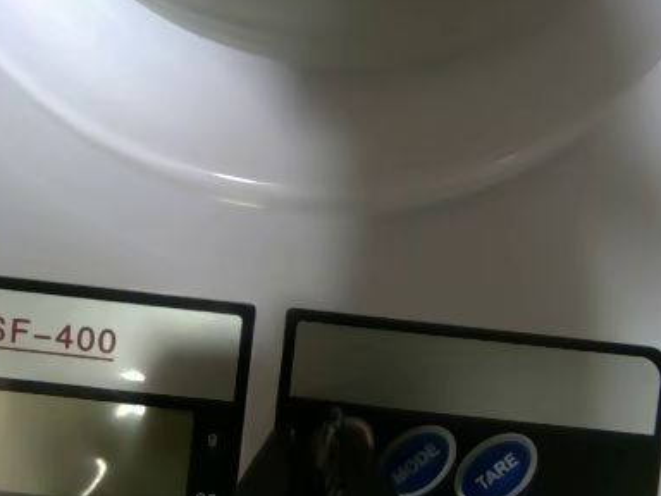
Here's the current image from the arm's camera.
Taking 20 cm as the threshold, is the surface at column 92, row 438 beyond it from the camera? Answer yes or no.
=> no
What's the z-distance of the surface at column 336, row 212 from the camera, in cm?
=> 9.6 cm
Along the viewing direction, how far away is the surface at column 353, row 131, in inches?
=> 3.6 in
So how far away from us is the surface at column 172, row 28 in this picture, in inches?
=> 3.4 in
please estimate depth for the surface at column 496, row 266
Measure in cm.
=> 9.8 cm
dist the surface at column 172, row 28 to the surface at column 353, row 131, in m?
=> 0.033 m
